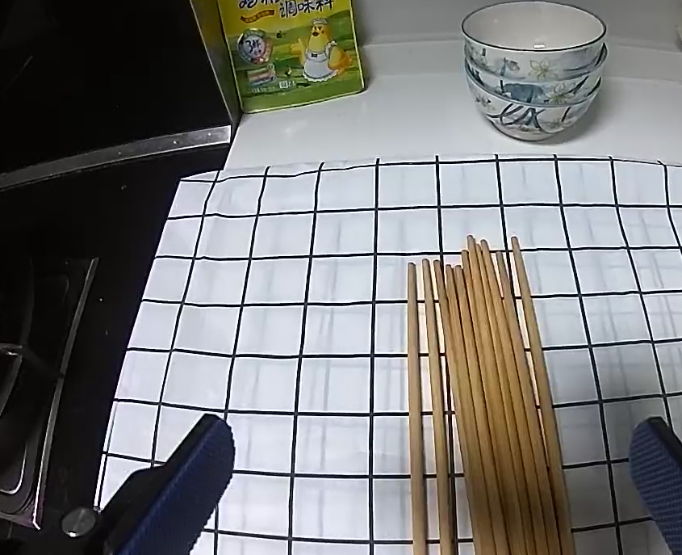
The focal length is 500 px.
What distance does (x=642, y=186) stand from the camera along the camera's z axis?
33.1cm

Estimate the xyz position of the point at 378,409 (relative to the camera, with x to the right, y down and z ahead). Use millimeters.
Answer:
(21, 79, 289)

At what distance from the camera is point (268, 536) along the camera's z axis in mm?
257

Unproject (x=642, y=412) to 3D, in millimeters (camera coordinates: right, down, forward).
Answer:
(182, 84, 253)

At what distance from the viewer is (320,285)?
34.3cm

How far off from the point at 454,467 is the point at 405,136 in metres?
0.283

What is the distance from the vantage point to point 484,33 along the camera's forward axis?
36.6 centimetres

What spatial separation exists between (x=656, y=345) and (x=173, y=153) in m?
0.453

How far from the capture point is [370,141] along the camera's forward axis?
425mm

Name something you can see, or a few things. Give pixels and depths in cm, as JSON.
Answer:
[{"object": "yellow seasoning pouch", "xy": [292, 18], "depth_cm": 41.5}, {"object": "white checked cloth", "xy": [303, 305], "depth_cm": 33.7}]

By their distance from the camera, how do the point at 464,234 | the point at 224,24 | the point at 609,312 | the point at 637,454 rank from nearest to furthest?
the point at 637,454, the point at 609,312, the point at 464,234, the point at 224,24

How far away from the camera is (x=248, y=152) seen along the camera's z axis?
442mm

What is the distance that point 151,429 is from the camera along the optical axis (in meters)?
0.298

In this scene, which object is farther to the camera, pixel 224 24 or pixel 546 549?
pixel 224 24

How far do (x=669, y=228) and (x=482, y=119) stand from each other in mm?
193

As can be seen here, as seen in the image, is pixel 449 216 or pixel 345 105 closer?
pixel 449 216

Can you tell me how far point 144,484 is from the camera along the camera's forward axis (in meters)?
0.083

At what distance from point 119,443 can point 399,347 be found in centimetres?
19.9
